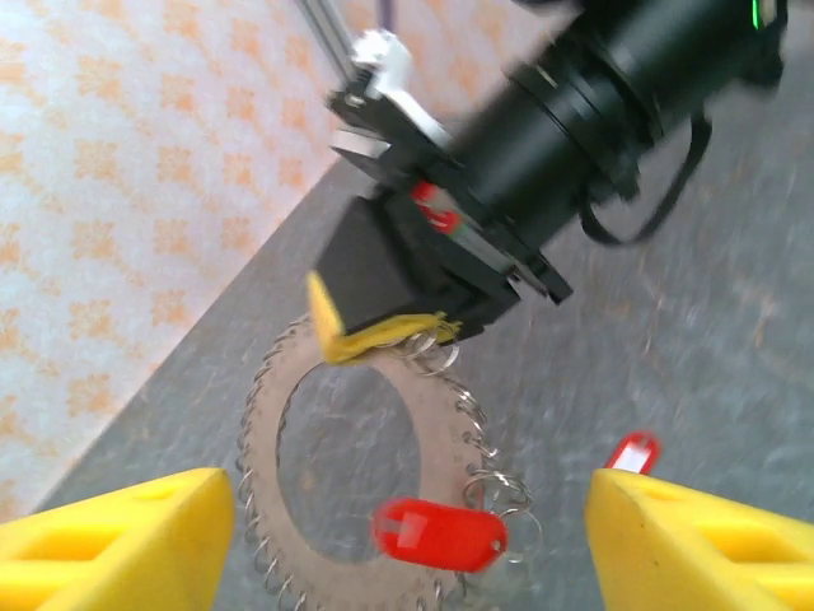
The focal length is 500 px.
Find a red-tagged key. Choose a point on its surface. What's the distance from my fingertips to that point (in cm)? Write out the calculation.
Where the fingertips would meet: pixel (407, 492), depth ≈ 9.4 cm
Red-tagged key: pixel (445, 537), depth ≈ 16.8 cm
Ahead = object depth - fingertip depth = 16.8 - 9.4 = 7.4 cm
Right of the fingertips ≈ 1.4 cm
Down from the fingertips ≈ 4.3 cm
Straight-line distance = sqrt(ahead^2 + right^2 + down^2) = sqrt(7.4^2 + 1.4^2 + 4.3^2) = 8.7 cm
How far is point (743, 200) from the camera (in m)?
0.40
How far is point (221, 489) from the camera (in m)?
0.09
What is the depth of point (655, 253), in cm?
40.3
